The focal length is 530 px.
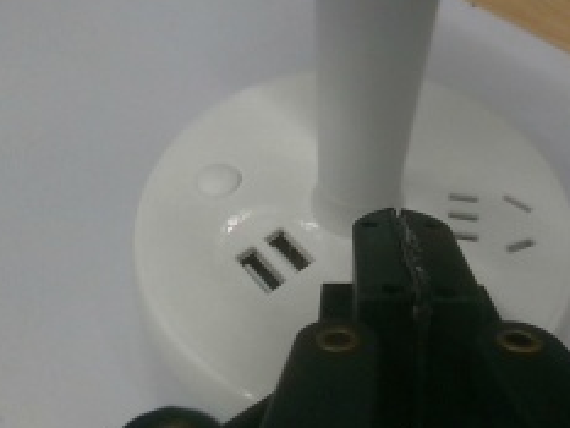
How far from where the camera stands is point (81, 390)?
14.3 cm

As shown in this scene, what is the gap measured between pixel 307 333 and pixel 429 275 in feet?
0.076

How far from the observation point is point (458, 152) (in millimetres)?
148

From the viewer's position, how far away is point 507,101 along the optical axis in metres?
0.205

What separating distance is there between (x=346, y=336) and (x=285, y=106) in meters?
0.101

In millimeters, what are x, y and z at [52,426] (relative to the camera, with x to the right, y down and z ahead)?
(-58, 53, 138)

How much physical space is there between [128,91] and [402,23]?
0.152 m

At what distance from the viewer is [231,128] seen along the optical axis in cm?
15.8

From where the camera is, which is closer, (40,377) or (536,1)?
(40,377)

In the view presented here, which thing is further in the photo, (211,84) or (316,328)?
(211,84)

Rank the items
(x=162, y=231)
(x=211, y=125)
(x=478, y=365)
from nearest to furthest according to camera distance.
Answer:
1. (x=478, y=365)
2. (x=162, y=231)
3. (x=211, y=125)

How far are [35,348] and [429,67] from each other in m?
0.176

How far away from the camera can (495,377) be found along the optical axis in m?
0.064

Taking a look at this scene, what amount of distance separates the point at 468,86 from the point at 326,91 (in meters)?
0.127

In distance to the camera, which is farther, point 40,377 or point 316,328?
point 40,377

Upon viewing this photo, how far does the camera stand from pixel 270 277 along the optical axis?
0.126m

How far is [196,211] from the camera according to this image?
140 millimetres

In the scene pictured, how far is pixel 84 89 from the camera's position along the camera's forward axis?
21.9 cm

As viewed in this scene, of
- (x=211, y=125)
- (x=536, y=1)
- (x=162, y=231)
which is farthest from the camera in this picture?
(x=536, y=1)

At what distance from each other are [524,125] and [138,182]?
144 millimetres

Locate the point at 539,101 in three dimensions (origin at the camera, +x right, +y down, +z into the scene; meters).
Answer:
(0.102, -0.045, 0.204)

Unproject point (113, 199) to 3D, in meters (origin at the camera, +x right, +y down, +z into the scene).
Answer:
(-0.056, -0.005, 0.183)

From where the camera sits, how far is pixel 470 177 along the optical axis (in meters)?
0.142
